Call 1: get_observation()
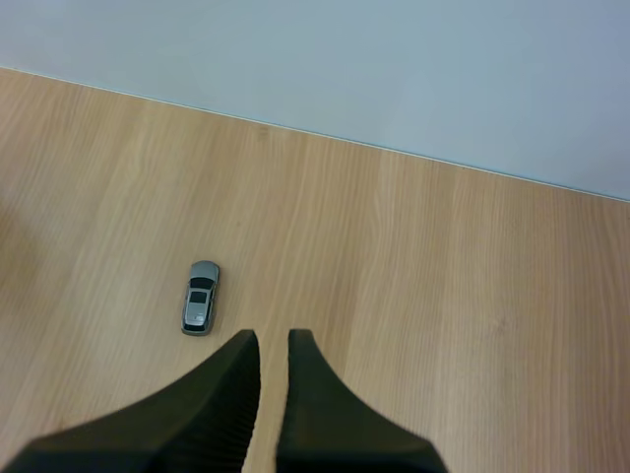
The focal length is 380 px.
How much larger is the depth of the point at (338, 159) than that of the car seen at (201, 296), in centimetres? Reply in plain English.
7.7 centimeters behind.
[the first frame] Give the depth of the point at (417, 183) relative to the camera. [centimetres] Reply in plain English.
I'd estimate 41.1 centimeters.
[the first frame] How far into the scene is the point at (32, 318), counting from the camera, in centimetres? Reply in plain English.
34.0 centimeters from the camera.
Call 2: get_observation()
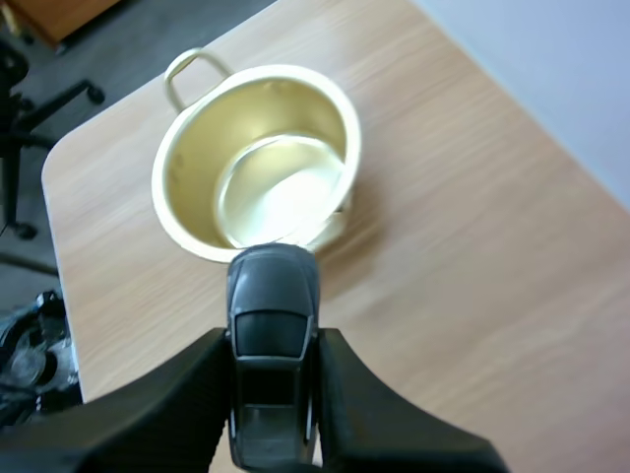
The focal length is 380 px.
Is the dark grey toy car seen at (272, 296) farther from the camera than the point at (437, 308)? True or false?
False.
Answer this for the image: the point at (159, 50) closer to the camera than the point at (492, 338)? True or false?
False.
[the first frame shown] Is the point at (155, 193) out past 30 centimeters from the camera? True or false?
True.
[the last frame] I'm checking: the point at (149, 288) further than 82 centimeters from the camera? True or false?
False.
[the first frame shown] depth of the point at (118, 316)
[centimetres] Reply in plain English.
I'd say 34.7 centimeters.
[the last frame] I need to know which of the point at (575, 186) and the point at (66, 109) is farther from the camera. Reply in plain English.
The point at (66, 109) is the more distant one.
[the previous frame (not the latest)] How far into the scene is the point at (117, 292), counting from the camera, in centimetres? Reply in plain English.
That's 35.4 centimeters.
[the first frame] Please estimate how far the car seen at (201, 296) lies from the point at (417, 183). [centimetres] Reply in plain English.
It's about 24.9 centimeters.
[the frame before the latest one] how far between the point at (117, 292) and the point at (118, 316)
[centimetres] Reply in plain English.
It's about 2.3 centimeters.
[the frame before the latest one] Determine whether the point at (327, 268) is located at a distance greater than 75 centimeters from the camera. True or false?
False.
